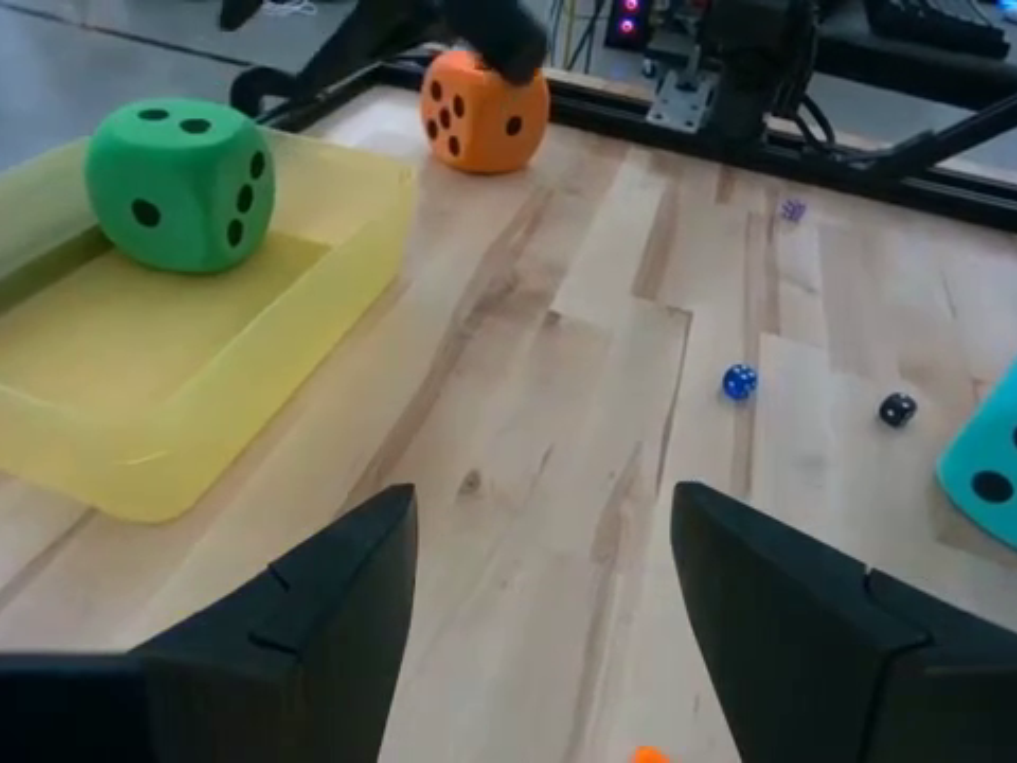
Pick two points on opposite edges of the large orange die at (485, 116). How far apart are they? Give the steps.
Actual size ≈ 10.5 cm
Endpoints: (421, 96), (542, 135)
Size in pixels = sqrt((542 - 421)^2 + (135 - 96)^2) = 127 px
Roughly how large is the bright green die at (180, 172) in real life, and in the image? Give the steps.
Actual size ≈ 9.9 cm
Endpoints: (180, 100), (180, 270)
Size in pixels = 270 - 100 = 170 px
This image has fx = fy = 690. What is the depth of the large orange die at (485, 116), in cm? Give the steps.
Depth = focal length * actual size / size in pixels = 690 * 10.5 / 127 = 57.0 cm
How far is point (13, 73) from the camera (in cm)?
286.1
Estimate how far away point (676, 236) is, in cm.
52.9
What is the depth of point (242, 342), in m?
0.276
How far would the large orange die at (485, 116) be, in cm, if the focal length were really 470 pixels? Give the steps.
Depth = focal length * actual size / size in pixels = 470 * 10.5 / 127 = 38.9 cm
